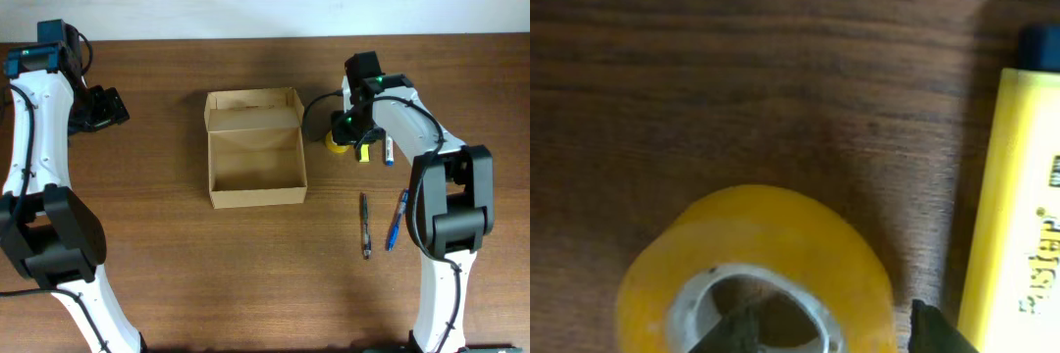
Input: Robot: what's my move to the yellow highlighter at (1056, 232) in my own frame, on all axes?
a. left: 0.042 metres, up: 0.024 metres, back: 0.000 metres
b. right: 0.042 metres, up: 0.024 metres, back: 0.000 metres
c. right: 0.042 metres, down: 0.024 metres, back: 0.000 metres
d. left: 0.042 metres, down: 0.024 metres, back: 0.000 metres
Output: b
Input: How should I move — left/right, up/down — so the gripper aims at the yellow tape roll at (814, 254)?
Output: Left: 0.004 metres, up: 0.020 metres.
